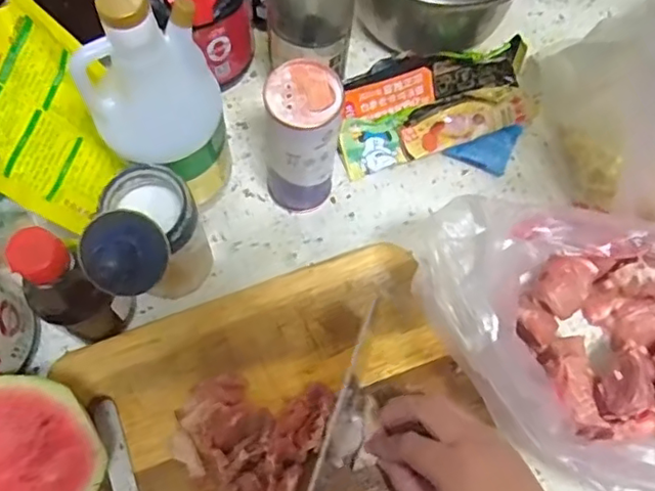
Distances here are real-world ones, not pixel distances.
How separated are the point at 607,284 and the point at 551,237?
3.18 inches

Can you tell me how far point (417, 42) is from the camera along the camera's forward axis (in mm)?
554

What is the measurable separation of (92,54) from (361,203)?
0.851 ft

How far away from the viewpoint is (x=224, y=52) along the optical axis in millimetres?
510

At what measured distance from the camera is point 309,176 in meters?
0.473

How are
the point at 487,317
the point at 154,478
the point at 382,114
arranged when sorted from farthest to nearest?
the point at 382,114 > the point at 154,478 > the point at 487,317

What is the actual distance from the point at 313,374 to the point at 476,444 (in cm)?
12.8

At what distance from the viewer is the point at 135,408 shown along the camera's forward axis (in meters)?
0.440

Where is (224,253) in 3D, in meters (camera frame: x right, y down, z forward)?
(-0.086, 0.006, 0.508)

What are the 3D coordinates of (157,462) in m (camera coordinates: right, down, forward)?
(-0.121, 0.154, 0.429)

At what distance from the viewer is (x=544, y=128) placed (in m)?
0.571

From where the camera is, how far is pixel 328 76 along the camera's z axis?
1.362 feet

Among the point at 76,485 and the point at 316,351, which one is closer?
the point at 76,485

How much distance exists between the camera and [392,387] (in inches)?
18.11

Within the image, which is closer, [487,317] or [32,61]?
[487,317]

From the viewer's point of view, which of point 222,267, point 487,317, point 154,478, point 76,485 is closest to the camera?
point 487,317

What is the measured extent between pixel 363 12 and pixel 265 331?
1.034 ft

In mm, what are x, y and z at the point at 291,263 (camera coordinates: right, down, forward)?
(-30, 15, 508)

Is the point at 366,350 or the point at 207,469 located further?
the point at 366,350

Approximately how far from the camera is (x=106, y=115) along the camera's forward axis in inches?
15.36

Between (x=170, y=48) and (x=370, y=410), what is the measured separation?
285 millimetres

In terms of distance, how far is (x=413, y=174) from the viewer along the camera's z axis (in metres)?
0.548

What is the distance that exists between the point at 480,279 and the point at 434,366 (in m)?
0.130
